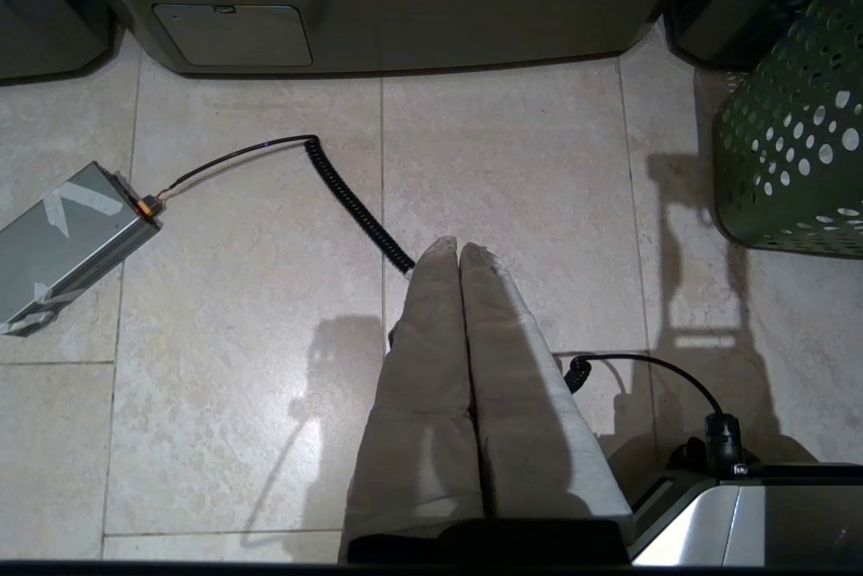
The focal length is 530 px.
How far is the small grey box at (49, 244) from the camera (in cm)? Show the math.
Physical span: about 11.0 cm
Opposite edges: (25, 212), (84, 289)
Apparent span = sqrt((84 - 25)^2 + (289 - 212)^2) = 97 px
Depth = focal length * physical span / apparent span = 530 * 11.0 / 97 = 60.1 cm
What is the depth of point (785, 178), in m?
0.539
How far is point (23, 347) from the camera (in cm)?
65.3
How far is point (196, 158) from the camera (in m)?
0.692
